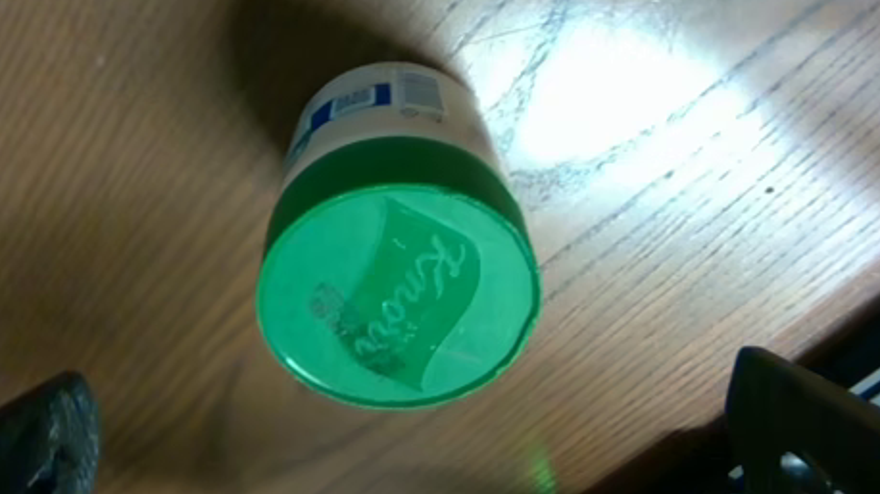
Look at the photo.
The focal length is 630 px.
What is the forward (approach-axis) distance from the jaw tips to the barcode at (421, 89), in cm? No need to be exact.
9
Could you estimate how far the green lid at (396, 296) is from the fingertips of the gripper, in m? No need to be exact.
0.04
